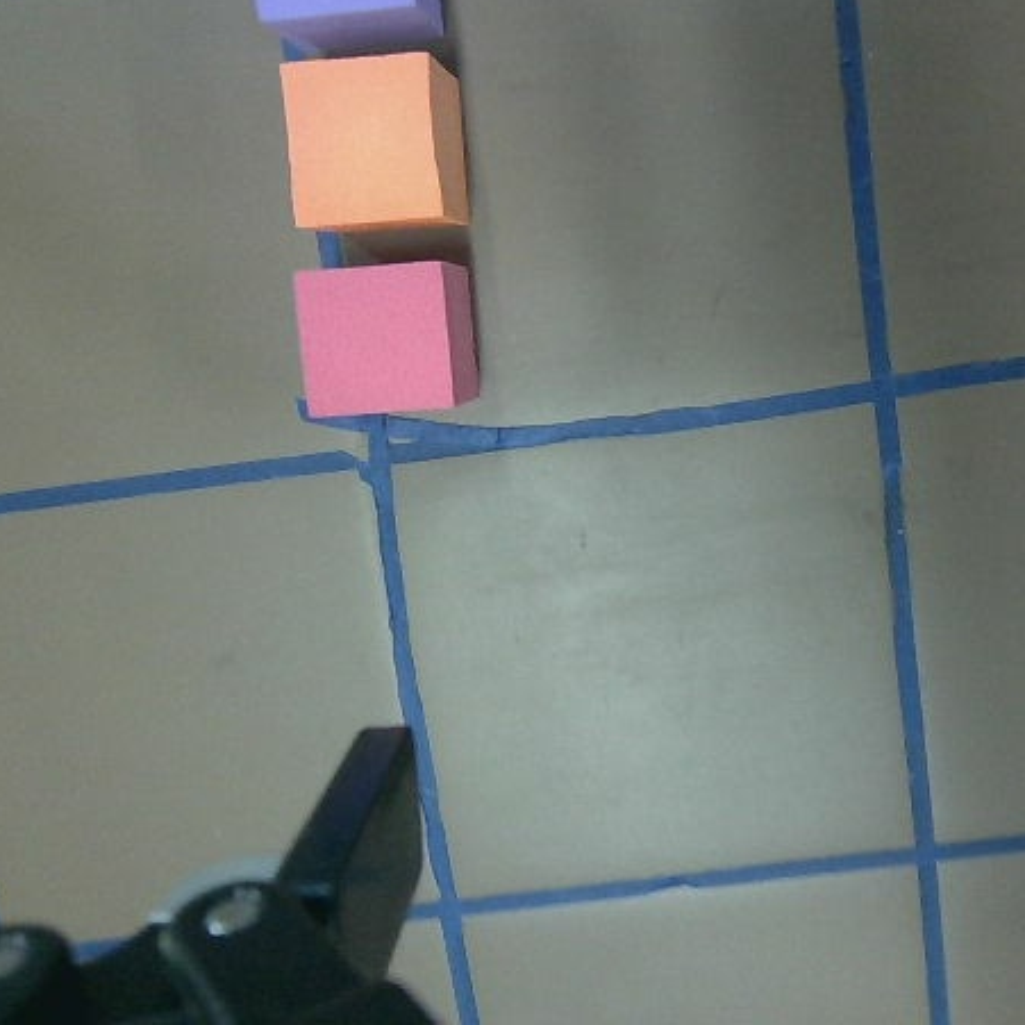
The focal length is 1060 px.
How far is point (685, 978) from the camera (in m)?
0.543
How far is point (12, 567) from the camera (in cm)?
50.8
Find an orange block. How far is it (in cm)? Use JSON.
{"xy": [378, 155], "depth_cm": 41.2}
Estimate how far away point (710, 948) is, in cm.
54.0
